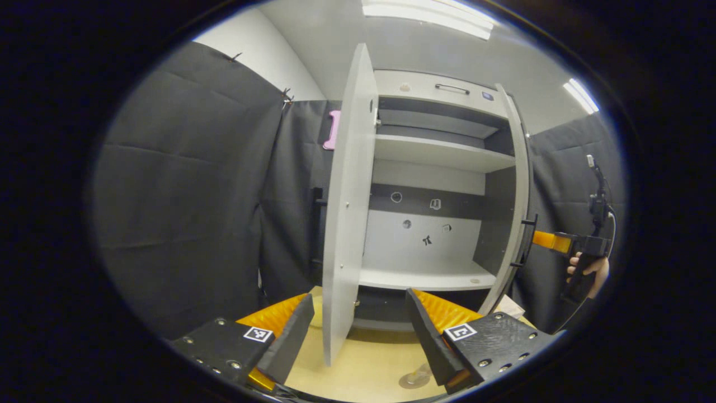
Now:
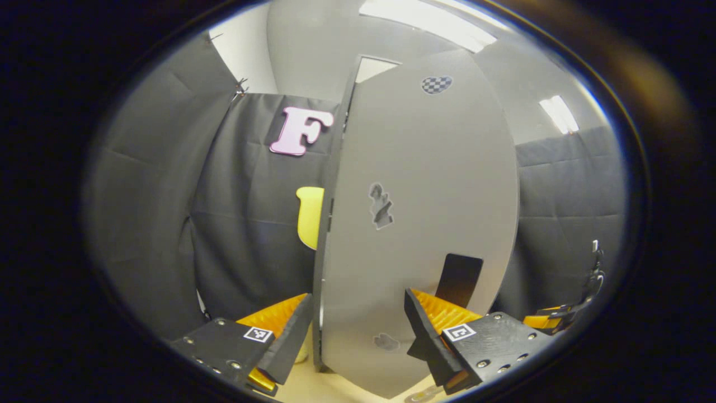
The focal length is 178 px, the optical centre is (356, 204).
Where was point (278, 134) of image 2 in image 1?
[328, 134]
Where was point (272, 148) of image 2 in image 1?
[324, 146]
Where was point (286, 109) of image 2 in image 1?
[331, 113]
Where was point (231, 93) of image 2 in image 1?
[280, 103]
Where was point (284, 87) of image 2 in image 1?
[329, 93]
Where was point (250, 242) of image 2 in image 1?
[309, 221]
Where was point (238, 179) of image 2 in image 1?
[298, 172]
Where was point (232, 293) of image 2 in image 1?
[289, 265]
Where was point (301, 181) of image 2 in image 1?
hidden
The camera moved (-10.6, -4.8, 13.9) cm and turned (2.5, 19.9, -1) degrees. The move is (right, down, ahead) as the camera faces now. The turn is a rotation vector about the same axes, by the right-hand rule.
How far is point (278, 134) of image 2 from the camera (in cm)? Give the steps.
Match in image 1: (328, 134)
Lens distortion: too large to triangulate
Depth ~ 81.1 cm
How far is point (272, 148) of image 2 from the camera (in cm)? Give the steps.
Match in image 1: (324, 146)
Lens distortion: too large to triangulate
Depth ~ 78.9 cm
